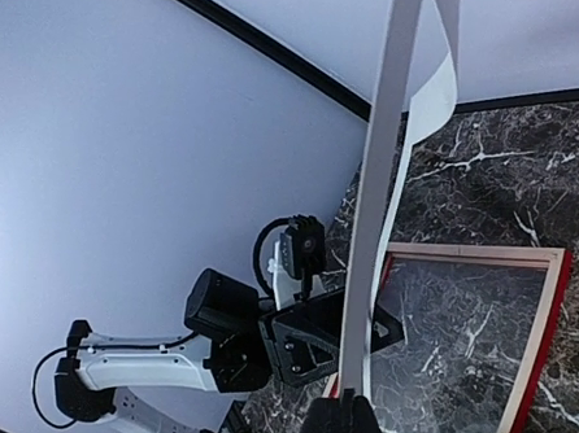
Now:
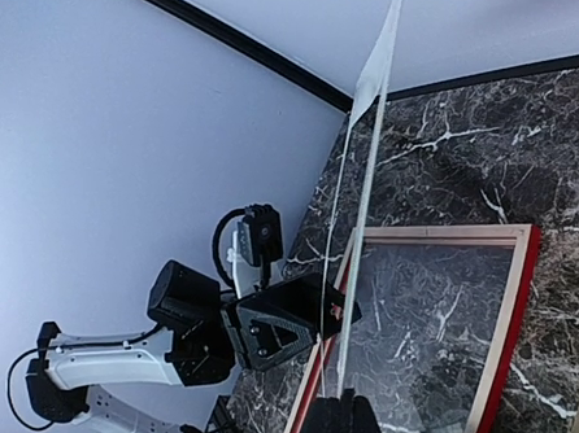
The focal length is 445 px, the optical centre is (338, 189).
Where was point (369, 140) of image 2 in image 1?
[399, 156]
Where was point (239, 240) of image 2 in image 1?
[281, 251]
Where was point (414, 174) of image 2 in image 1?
[446, 192]
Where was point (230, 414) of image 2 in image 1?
[245, 419]
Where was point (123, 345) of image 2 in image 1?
[160, 349]
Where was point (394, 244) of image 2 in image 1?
[424, 260]
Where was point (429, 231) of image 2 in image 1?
[461, 250]
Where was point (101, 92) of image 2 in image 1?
[134, 93]
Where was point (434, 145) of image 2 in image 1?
[467, 165]
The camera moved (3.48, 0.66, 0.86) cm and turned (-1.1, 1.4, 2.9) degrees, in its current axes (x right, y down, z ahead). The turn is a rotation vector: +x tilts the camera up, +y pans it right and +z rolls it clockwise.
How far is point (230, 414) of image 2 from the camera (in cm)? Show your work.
Same point in image 1: (245, 419)
Lens distortion: too large to triangulate
Depth by eye ≈ 82.4 cm
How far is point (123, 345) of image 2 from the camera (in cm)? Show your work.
Same point in image 1: (160, 349)
Lens distortion: too large to triangulate
Depth by eye ≈ 46.9 cm
